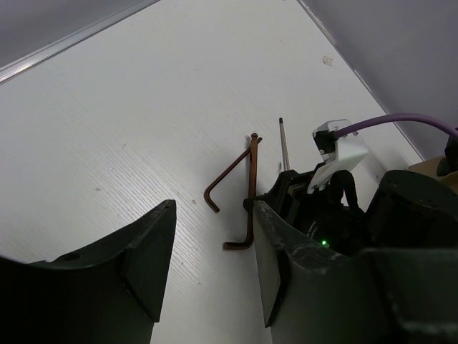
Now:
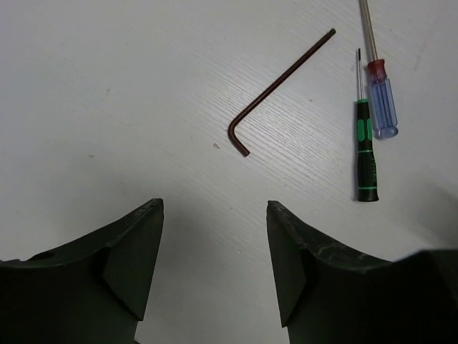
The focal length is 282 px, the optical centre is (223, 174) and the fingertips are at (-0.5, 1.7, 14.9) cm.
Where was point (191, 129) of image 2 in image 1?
[179, 186]
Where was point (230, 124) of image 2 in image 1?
[207, 188]
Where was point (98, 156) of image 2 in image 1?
[104, 190]
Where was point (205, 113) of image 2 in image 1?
[190, 178]
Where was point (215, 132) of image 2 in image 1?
[194, 192]
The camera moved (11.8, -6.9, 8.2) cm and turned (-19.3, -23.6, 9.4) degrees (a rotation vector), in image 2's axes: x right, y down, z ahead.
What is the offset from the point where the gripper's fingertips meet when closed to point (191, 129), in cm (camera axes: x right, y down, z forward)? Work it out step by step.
In image 1: (179, 186)
Lens distortion: small
Corrected for the turn = (179, 186) rotated by (19.3, 23.6, -9.4) degrees = (293, 84)
Shift in x = 293 - 191 = 102 px
Pixels from centre = 293 - 223 = 70 px
Depth = (focal length · move right - pixels from centre · move ahead) / shift = (282 · 11.8 - 70 · 8.2) / 102 = (3327.6 - 574) / 102 = 2753.6 / 102 = 27.0 cm
Right of the camera = (x - centre x) · depth / focal length = (191 - 223) · 27.0 / 282 = -3.1 cm
Down from the camera = (y - centre y) · depth / focal length = (129 - 174) · 27.0 / 282 = -4.3 cm
Offset = (right, down, depth) - fingertips = (-3.1, -4.3, 27.0) - (-0.5, 1.7, 14.9) = (-2.6, -6.0, 12.1) cm
Between the fingers? no
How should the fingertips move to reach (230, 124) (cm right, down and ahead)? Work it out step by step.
In image 1: (207, 188)
Lens distortion: small
Corrected for the turn = (207, 188) rotated by (19.3, 23.6, -9.4) degrees = (324, 80)
Shift in x = 324 - 230 = 94 px
Pixels from centre = 324 - 223 = 101 px
Depth = (focal length · move right - pixels from centre · move ahead) / shift = (282 · 11.8 - 101 · 8.2) / 94 = (3327.6 - 828.2) / 94 = 2499.4 / 94 = 26.6 cm
Right of the camera = (x - centre x) · depth / focal length = (230 - 223) · 26.6 / 282 = 0.7 cm
Down from the camera = (y - centre y) · depth / focal length = (124 - 174) · 26.6 / 282 = -4.7 cm
Offset = (right, down, depth) - fingertips = (0.7, -4.7, 26.6) - (-0.5, 1.7, 14.9) = (1.2, -6.4, 11.7) cm
Between the fingers? no
